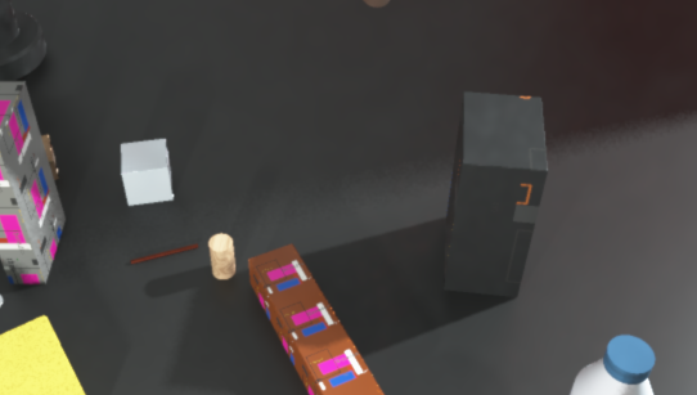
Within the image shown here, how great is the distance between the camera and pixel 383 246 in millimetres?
861

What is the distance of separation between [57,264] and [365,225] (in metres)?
0.309

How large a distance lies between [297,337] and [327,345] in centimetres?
2.6

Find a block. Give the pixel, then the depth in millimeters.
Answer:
(145, 171), 864 millimeters

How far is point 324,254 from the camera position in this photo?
2.796 ft

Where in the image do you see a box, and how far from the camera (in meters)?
(494, 193), 0.728 meters

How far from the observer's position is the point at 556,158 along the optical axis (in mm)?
957

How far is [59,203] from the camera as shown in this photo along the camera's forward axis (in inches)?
33.68

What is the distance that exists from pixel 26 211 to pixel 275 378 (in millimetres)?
268

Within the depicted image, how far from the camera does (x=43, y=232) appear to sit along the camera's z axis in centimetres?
80.6

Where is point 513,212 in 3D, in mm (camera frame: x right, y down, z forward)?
(140, 13, 741)

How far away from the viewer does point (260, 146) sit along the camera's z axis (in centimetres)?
96.3

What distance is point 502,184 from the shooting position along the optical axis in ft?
2.361

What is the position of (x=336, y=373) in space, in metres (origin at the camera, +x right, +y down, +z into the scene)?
(-0.010, 0.144, 0.713)

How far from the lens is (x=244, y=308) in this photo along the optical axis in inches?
31.62
